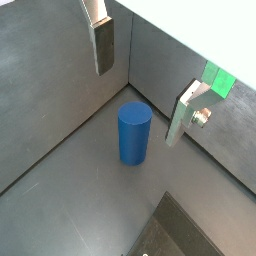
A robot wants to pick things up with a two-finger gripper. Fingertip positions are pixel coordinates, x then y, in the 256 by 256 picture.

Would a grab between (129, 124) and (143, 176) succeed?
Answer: No

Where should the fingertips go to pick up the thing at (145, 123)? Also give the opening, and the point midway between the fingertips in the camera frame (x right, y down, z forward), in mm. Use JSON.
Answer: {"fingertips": [[114, 129], [153, 127]], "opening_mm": 64, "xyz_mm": [15, -1, 264]}

